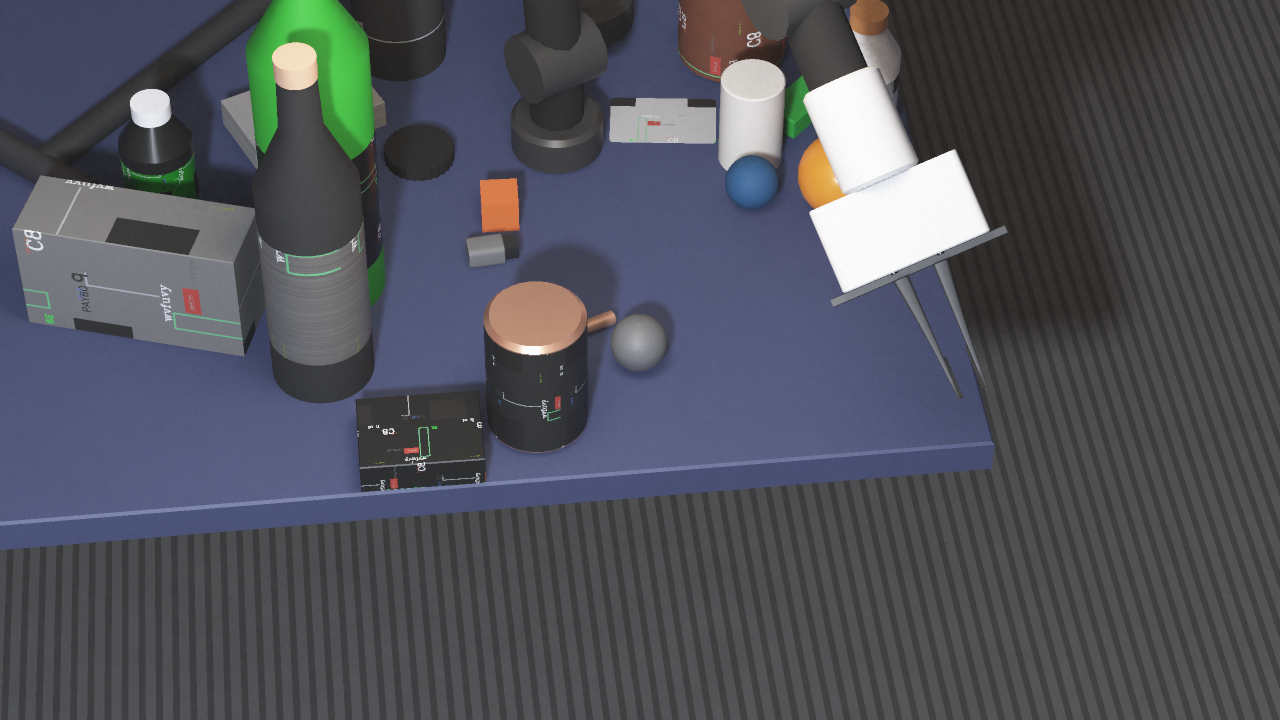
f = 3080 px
Question: Which is farther out, the cap @ <419, 152> or the point at <873, 133>? Reply in plain English.
Answer: It would be the cap @ <419, 152>.

Question: Tell me the distance from the viewpoint to the can @ <536, 366>. Measure in cm. A rough figure will do. Reply in plain English.
Answer: The can @ <536, 366> sits about 218 centimeters away.

Question: i need the depth for the card @ <663, 120>
Measure in cm. A rough figure will do. Reply in plain English.
Answer: The card @ <663, 120> sits about 250 centimeters away.

Question: Which is the more faraway one, the bottle @ <157, 148> or the point at <1129, 203>? Reply in plain English.
Answer: Farther: the point at <1129, 203>

Question: What distance separates the can @ <536, 366> from the bottle @ <157, 148> in cm? A rough figure will do. Reply in plain English.
Answer: It comes to 37 centimeters.

